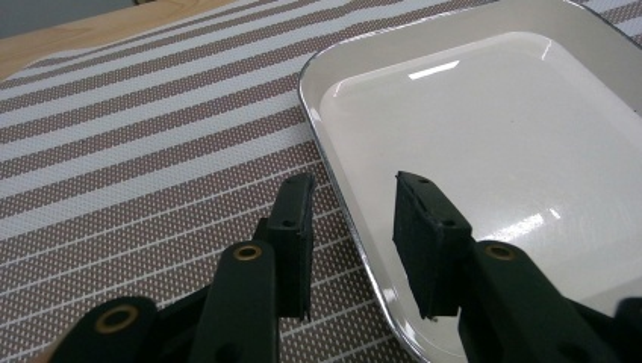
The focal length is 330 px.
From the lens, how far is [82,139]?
166 millimetres

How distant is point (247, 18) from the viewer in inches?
8.21

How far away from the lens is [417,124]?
0.154m

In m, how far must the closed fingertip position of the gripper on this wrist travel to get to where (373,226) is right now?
0.022

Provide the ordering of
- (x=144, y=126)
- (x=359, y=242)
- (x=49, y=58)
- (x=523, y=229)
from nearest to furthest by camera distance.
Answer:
1. (x=359, y=242)
2. (x=523, y=229)
3. (x=144, y=126)
4. (x=49, y=58)

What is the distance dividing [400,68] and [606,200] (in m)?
0.107

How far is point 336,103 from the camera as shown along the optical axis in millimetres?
163

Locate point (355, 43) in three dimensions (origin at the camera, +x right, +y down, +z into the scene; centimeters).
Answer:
(1.6, -6.9, 16.2)

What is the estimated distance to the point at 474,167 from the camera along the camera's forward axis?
0.141 metres

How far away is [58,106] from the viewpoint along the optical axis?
0.178 m

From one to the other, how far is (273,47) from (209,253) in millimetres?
122

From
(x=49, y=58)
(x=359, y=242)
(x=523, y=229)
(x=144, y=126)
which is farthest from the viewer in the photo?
(x=49, y=58)

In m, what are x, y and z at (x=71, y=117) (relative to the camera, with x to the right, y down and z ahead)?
(-0.134, -0.034, 0.174)

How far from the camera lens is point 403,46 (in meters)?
0.170

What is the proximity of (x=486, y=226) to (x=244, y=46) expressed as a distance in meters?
0.160

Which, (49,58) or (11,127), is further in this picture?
(49,58)

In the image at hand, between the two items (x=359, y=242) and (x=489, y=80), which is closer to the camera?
(x=359, y=242)

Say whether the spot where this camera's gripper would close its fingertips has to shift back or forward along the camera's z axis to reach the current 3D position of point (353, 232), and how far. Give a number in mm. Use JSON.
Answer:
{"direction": "back", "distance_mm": 19}

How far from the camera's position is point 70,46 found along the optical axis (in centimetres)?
24.0

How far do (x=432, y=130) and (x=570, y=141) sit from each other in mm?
59

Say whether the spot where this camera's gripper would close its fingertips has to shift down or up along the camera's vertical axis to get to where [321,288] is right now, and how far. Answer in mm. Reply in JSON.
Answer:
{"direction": "down", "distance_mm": 32}

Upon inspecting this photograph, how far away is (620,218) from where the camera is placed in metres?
0.125

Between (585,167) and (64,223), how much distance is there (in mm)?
225

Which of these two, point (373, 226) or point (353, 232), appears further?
point (373, 226)

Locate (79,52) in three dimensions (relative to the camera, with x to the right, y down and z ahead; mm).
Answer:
(-165, -88, 221)

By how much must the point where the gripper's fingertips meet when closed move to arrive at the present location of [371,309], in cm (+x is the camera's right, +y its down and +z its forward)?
(0.8, 3.8, 0.2)

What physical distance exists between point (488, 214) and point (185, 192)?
128 millimetres
